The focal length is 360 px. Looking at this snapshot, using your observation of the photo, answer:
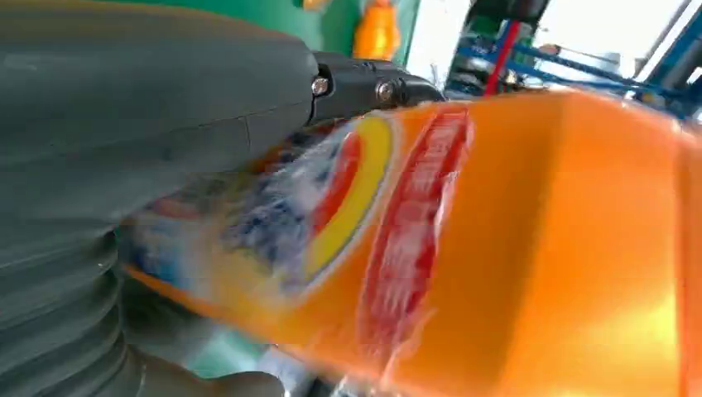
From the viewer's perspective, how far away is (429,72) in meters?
0.92

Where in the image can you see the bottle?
(497, 249)
